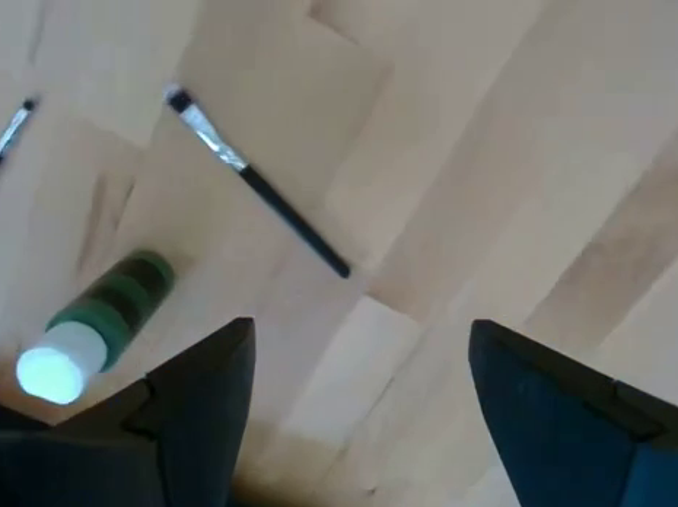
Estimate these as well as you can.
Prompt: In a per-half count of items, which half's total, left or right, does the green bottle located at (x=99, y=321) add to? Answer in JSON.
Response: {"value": "left"}

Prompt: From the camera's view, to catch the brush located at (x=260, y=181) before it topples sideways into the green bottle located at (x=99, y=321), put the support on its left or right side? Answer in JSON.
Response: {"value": "left"}

